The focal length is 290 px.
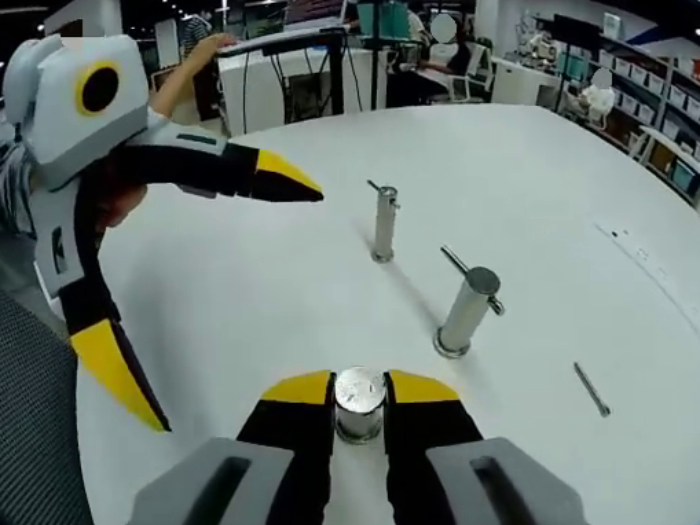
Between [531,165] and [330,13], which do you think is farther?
[330,13]

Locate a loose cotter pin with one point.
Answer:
(592, 391)

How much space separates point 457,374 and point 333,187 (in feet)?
0.767

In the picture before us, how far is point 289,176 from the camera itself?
0.168 meters

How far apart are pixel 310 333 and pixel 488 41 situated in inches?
176.13

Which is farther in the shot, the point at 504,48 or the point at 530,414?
the point at 504,48

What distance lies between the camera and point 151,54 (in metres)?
3.103

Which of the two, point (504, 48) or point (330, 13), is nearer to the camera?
point (330, 13)

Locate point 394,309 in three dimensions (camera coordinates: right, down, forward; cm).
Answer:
(3.1, 3.4, 20.2)

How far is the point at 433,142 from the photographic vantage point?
416mm

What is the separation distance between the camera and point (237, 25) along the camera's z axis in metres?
2.963

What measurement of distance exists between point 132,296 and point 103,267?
0.077 m

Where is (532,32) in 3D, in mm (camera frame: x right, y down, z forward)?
(3423, -4127, 3216)

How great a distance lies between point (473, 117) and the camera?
538mm

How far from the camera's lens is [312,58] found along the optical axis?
156.9 centimetres

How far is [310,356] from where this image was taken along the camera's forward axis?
0.177m

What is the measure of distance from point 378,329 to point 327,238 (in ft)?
0.330

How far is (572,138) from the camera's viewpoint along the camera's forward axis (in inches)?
20.93
